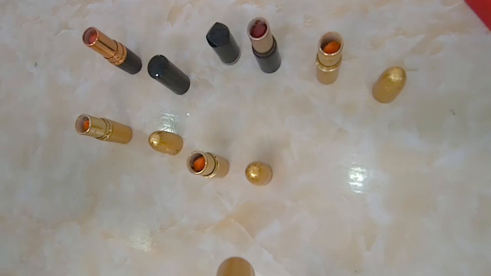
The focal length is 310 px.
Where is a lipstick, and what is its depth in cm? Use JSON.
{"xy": [109, 48], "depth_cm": 26.3}
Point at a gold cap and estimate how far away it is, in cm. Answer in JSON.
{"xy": [389, 84], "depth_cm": 21.8}
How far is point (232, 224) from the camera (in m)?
0.27
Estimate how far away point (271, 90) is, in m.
0.28
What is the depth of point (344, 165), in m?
0.25
